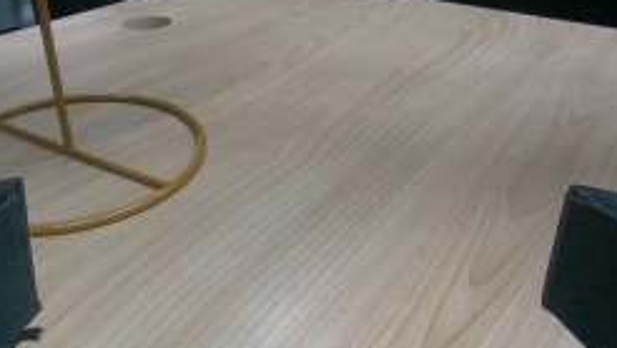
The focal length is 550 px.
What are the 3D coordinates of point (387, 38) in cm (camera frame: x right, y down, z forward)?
(7.0, -12.3, 51.2)

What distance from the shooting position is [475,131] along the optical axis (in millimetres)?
354

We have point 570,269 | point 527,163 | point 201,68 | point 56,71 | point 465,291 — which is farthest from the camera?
point 201,68

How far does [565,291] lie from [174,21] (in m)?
0.513

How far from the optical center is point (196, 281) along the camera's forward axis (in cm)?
22.1

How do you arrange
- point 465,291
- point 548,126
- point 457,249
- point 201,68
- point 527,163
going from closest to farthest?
1. point 465,291
2. point 457,249
3. point 527,163
4. point 548,126
5. point 201,68

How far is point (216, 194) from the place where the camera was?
27.8 centimetres

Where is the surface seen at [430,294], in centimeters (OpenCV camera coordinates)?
(4.8, 4.9, 22.6)

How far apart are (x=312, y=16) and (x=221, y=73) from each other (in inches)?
7.29

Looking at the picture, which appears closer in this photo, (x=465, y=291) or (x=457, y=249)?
(x=465, y=291)

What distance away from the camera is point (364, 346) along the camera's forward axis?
19.9 centimetres

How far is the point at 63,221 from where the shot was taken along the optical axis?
0.250 m

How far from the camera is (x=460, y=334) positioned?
20.8 centimetres

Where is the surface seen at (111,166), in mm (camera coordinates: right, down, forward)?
(-109, -4, 291)

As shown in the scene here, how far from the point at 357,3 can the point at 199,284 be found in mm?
467

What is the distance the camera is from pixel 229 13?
0.572 m

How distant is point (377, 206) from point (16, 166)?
20.1cm

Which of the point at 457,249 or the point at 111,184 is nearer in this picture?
the point at 457,249

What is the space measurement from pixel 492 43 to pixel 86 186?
38.3 centimetres

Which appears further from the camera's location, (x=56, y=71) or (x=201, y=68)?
(x=201, y=68)

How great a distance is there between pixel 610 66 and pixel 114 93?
387mm

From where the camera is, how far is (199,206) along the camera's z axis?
0.269 m

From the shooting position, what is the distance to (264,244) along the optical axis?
0.807ft
